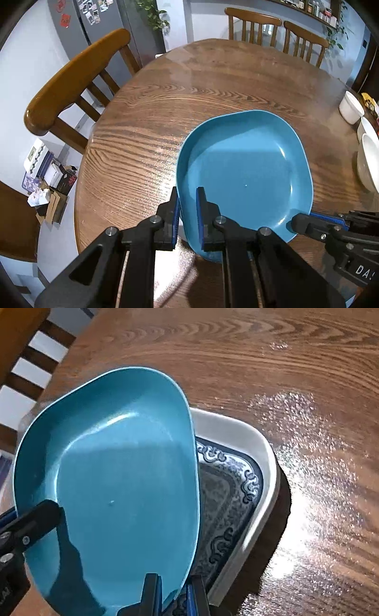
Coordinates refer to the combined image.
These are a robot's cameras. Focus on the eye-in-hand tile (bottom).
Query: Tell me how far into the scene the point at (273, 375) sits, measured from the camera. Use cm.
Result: 20.6 centimeters.
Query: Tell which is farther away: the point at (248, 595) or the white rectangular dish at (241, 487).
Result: The white rectangular dish at (241, 487) is further.
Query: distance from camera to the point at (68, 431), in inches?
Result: Roughly 6.5 inches from the viewpoint.
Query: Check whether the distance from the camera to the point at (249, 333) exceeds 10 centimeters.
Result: yes
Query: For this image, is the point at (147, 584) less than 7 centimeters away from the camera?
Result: no
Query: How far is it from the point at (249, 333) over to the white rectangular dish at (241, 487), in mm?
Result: My estimate is 147 millimeters.
